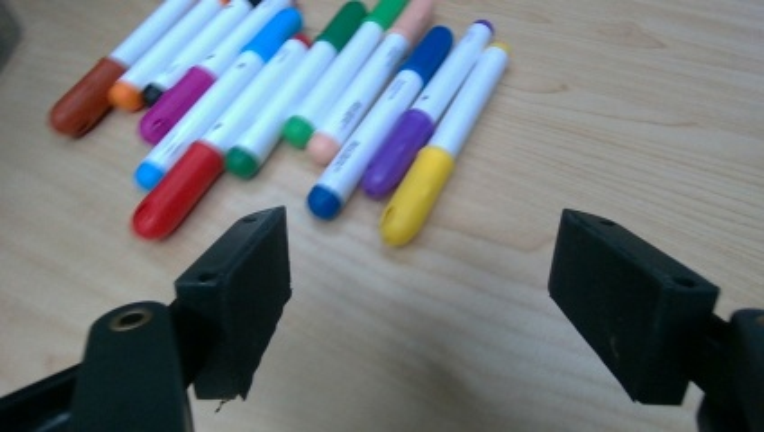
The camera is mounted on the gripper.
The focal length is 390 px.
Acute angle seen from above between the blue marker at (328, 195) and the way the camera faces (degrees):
27
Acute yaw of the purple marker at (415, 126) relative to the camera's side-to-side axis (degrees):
61
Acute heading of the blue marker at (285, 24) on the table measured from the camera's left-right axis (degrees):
67
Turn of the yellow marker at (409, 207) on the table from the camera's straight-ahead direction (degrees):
28
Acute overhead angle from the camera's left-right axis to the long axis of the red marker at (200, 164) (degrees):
67
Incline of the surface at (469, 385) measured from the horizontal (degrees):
0
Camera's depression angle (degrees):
59
